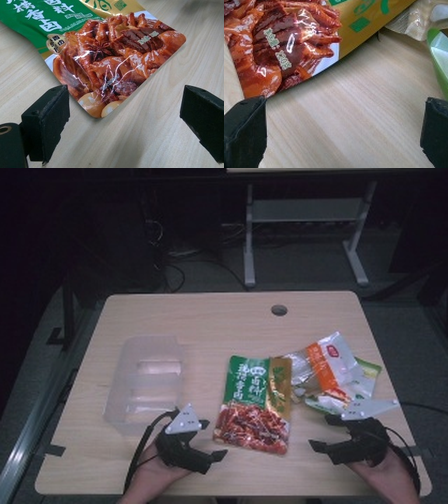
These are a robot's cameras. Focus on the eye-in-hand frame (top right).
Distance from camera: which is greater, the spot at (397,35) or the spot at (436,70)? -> the spot at (397,35)
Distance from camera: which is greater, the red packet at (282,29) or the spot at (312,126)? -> the red packet at (282,29)
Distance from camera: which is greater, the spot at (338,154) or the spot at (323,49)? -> the spot at (323,49)
